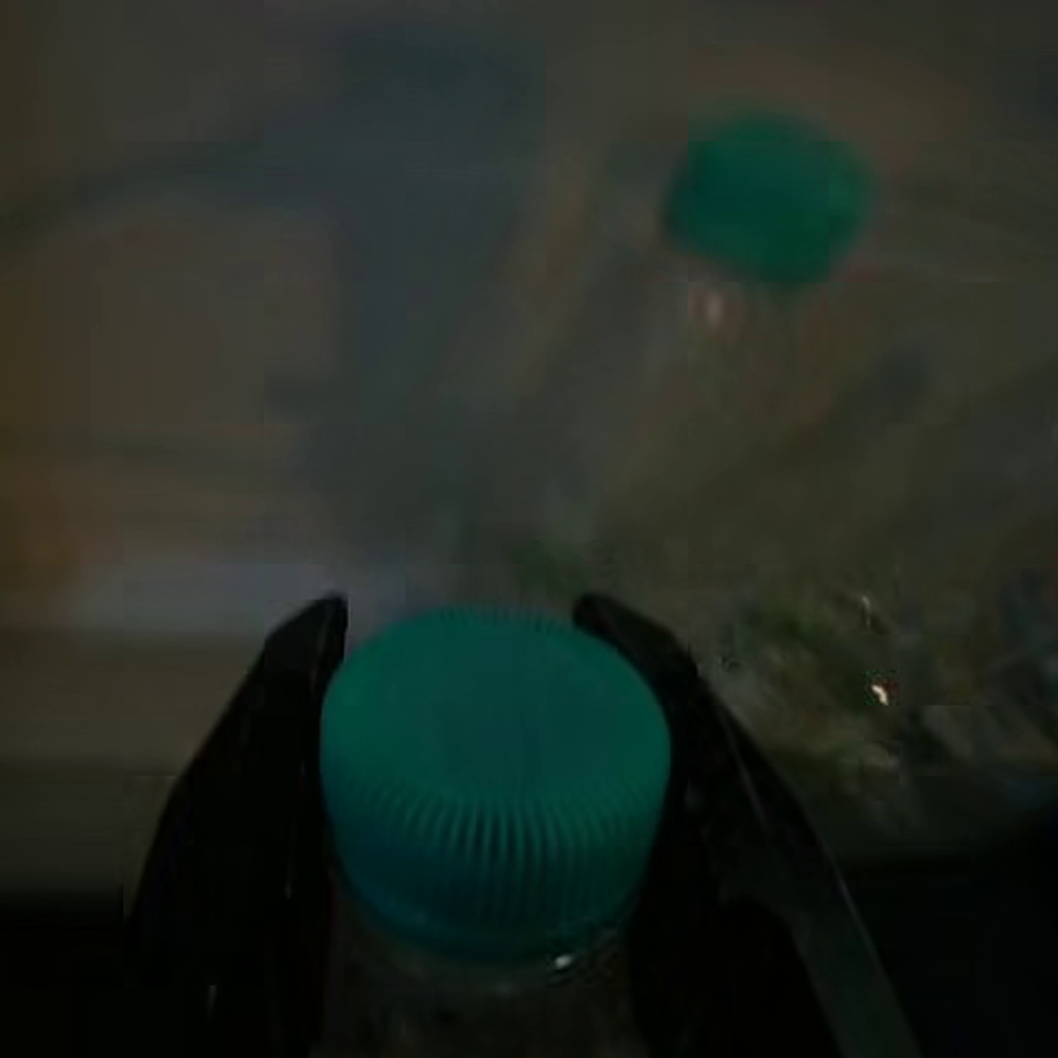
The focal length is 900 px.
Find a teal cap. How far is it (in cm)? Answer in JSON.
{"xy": [497, 748], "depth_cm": 6.9}
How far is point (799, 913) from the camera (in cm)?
6.8
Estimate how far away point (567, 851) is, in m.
0.065
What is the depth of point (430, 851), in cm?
6.7
